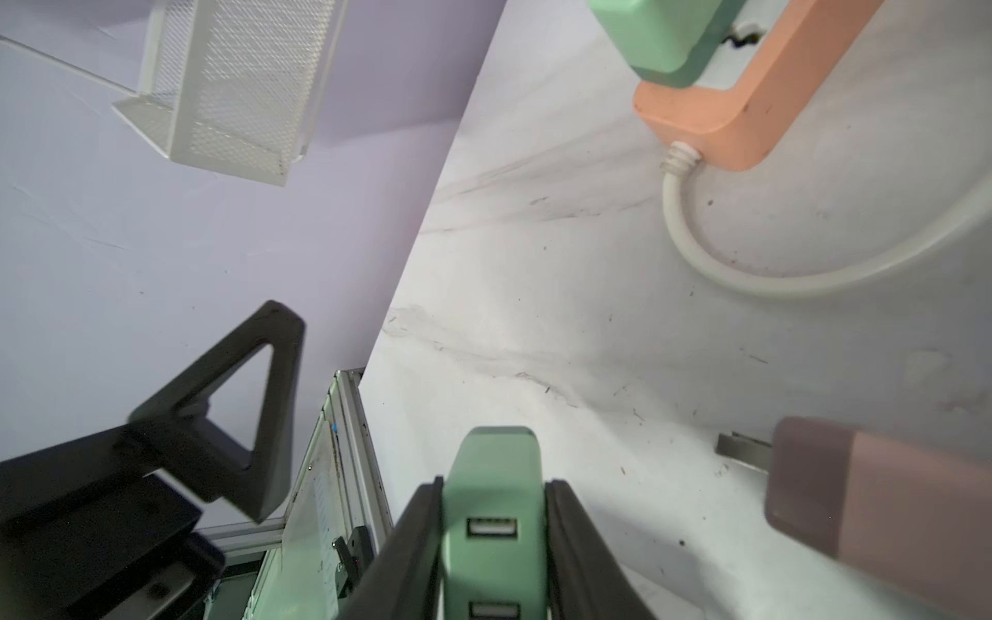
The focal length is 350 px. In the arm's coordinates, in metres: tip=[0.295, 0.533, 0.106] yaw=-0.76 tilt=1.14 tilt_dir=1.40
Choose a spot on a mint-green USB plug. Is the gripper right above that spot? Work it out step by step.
Mint-green USB plug: at (496, 456)
Spot straight below the gripper: (492, 501)
Offset right in the image ≈ 0.003 m
Offset up in the image ≈ 0.010 m
Image right, in the arm's axes = (cos(yaw), sin(yaw)) = (cos(-0.76), sin(-0.76)) = (0.725, -0.689)
Image up, in the arm's axes = (-sin(yaw), cos(yaw)) = (0.689, 0.725)
Move = offset right × image right + offset up × image up = 0.003 × (0.725, -0.689) + 0.010 × (0.689, 0.725) = (0.009, 0.005) m
Target = tip + move = (0.295, 0.533) + (0.009, 0.005) = (0.304, 0.538) m
Length of the move = √(0.009² + 0.005²) = 0.010 m
Lined up (within 0.02 m)? 0.010 < 0.02, so yes
